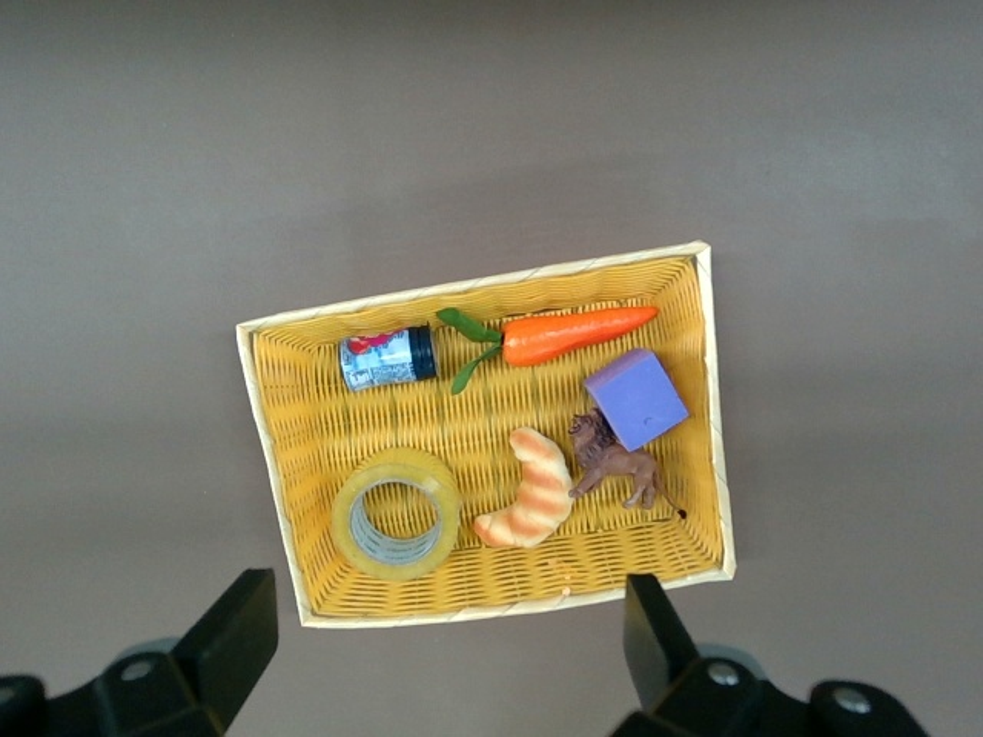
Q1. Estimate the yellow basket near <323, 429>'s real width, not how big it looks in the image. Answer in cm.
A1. 38.0 centimeters.

